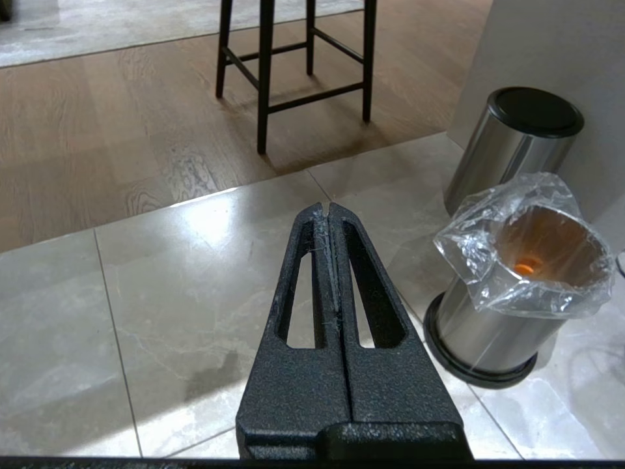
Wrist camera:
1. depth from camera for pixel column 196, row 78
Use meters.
1.66 metres.
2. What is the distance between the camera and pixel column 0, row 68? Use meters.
1.64 metres.
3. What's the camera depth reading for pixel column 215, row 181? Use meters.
1.24 metres.
